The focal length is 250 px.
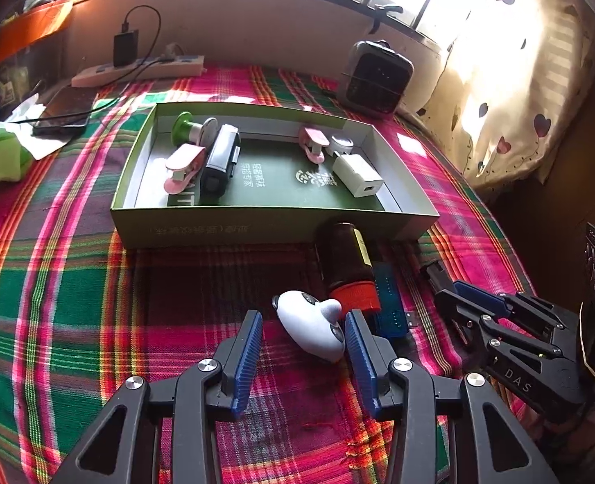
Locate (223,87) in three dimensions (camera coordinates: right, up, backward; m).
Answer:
(-0.116, 0.242, -0.329)

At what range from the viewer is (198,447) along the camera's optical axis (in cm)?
4.2

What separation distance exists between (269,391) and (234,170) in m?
0.165

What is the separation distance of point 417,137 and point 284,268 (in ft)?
1.425

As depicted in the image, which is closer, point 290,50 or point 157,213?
point 157,213

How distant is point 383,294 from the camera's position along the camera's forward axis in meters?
0.156

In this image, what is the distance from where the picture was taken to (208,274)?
145 mm

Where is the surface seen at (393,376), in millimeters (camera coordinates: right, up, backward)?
(32, -45, -71)

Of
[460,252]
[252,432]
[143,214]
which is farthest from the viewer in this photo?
[460,252]

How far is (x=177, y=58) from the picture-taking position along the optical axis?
1.072 ft

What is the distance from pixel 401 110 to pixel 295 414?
59.2 cm

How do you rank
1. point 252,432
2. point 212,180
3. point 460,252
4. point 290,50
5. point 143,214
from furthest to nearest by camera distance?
point 290,50, point 460,252, point 212,180, point 143,214, point 252,432

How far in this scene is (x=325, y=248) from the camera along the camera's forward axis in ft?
0.513

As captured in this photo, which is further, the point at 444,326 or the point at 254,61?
the point at 254,61

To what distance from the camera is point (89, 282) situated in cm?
11.5

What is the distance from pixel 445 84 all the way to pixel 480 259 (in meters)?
0.514

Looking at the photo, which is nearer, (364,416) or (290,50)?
(364,416)

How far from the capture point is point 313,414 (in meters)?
0.110

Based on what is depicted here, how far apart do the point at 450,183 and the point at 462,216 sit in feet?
0.275

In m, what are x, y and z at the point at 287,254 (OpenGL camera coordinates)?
(-0.007, -0.009, -0.170)

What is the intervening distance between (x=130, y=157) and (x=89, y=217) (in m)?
0.056

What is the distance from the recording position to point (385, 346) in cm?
8.8

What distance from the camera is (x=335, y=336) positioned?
0.118m
